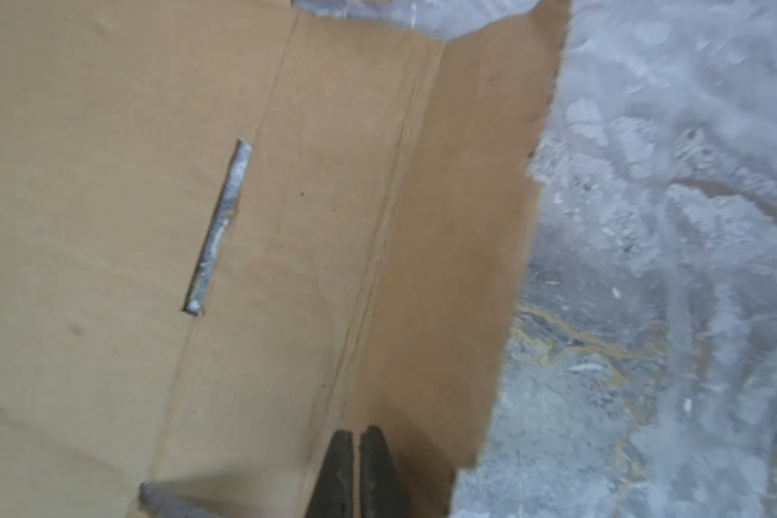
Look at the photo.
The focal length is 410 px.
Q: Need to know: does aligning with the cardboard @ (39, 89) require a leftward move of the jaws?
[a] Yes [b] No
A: [a]
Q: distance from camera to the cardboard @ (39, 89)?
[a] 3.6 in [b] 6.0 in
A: [b]
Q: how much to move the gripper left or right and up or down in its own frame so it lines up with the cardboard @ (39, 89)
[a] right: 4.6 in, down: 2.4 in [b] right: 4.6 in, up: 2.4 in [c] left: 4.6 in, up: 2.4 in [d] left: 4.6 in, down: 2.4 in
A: [c]
